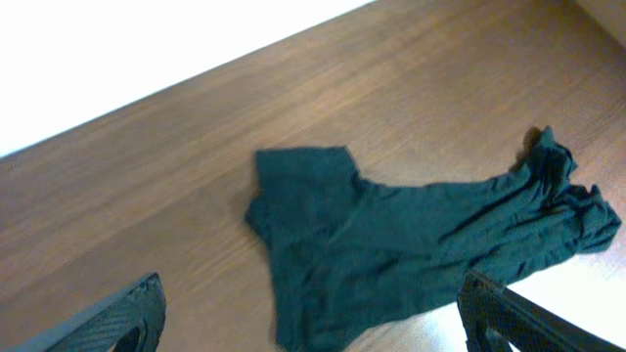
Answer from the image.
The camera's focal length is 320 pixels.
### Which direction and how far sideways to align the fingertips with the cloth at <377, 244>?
3.2 in to the right or so.

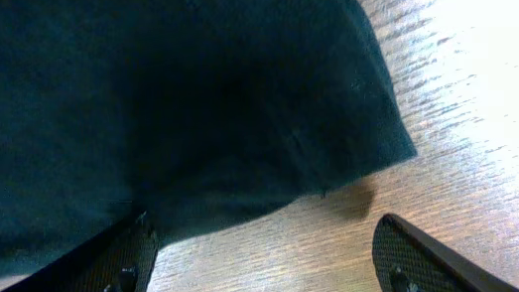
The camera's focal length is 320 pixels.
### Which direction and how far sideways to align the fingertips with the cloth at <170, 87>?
0.9 in to the left or so.

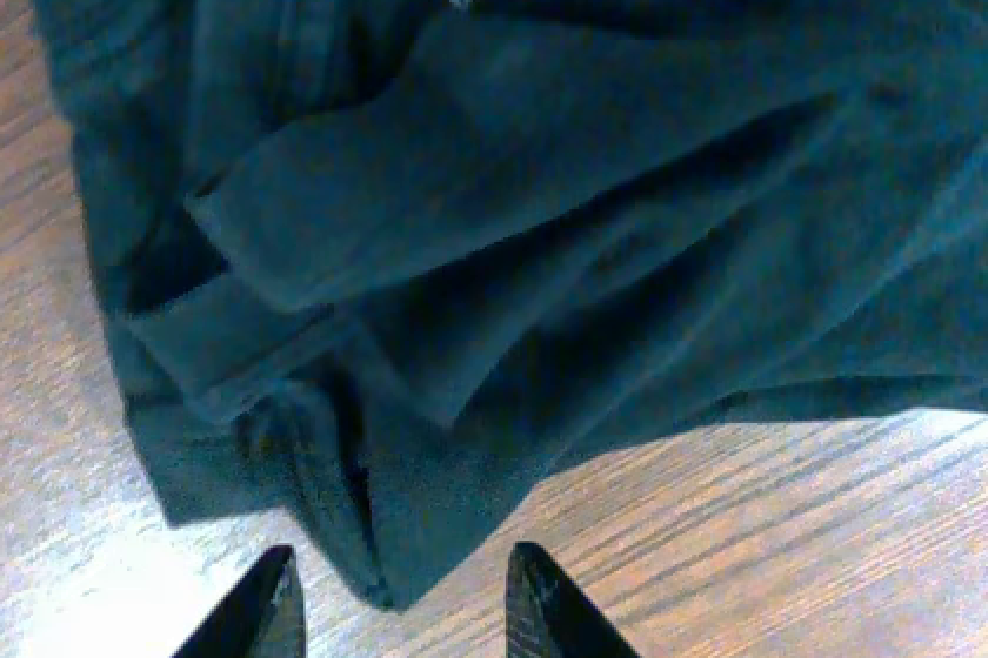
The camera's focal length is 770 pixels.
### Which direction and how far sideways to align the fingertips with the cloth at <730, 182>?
2.2 in to the right or so.

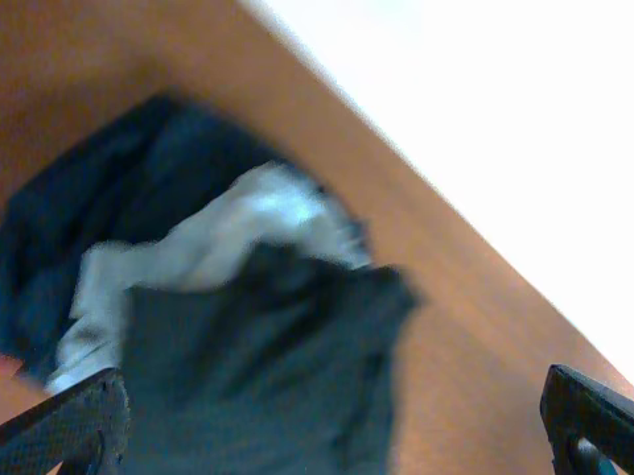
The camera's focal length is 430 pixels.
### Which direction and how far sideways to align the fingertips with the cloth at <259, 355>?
1.5 in to the left or so.

